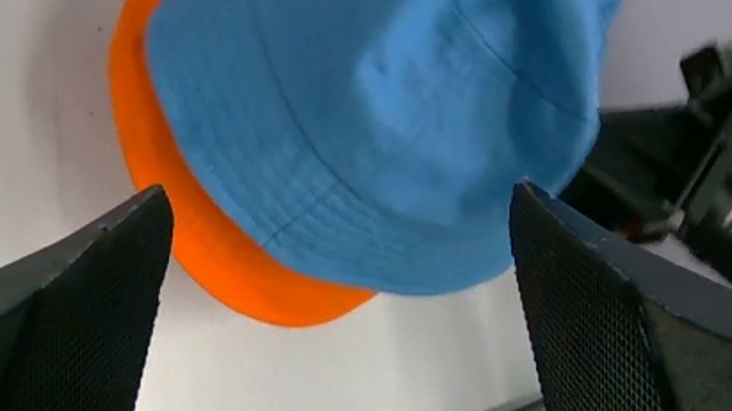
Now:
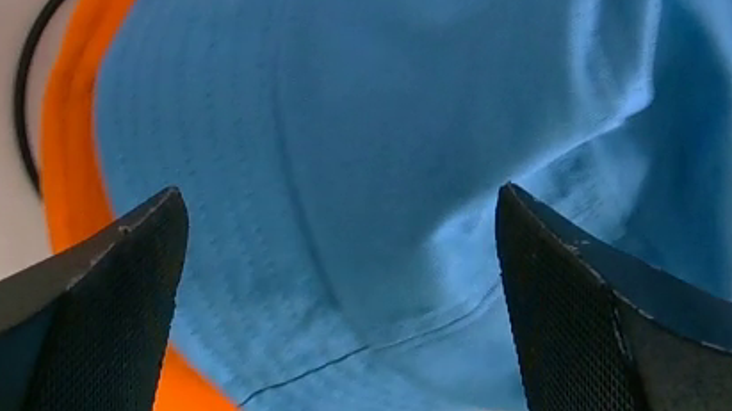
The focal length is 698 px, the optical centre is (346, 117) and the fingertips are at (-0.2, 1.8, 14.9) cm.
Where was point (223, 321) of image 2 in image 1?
[240, 172]
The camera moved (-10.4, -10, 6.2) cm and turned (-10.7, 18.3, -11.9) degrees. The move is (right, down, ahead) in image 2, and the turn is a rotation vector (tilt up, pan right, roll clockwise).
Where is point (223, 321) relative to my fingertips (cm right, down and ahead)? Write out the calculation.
Same point in image 1: (240, 172)
Lens distortion: small
With the camera's turn undone = (240, 172) rotated by (10.7, -18.3, 11.9) degrees = (-5, -11)
Parallax in y = -11 - 321 = -332 px
Pixels from centre = -11 - 117 = -128 px
Depth = (focal length * move down - pixels from centre * move ahead) / parallax = (698 * (-10) - (-128) * 6.2) / (-332) = (-6980 - (-793.6)) / (-332) = -6186.4 / (-332) = 18.6 cm
Right of the camera = (x - centre x) * depth / focal length = (223 - 346) * 18.6 / 698 = -3.3 cm
Down from the camera = (y - centre y) * depth / focal length = (321 - 117) * 18.6 / 698 = 5.4 cm
Offset = (right, down, depth) - fingertips = (-3.3, 5.4, 18.6) - (-0.2, 1.8, 14.9) = (-3.1, 3.6, 3.7) cm
Between the fingers? no
